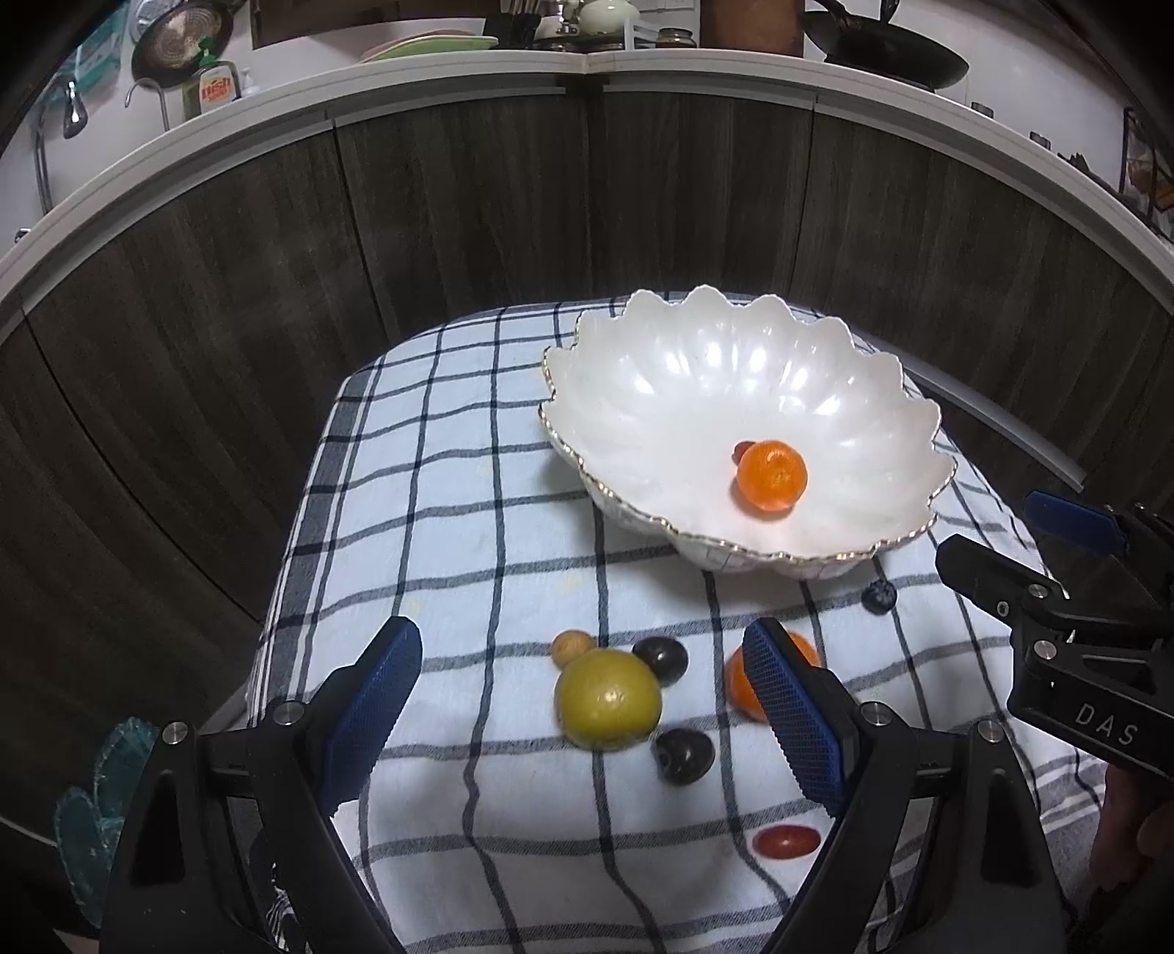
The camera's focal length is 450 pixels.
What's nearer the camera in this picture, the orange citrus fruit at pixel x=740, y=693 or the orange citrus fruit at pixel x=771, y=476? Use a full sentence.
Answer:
Of the orange citrus fruit at pixel x=771, y=476 and the orange citrus fruit at pixel x=740, y=693, the one nearer the lens is the orange citrus fruit at pixel x=740, y=693.
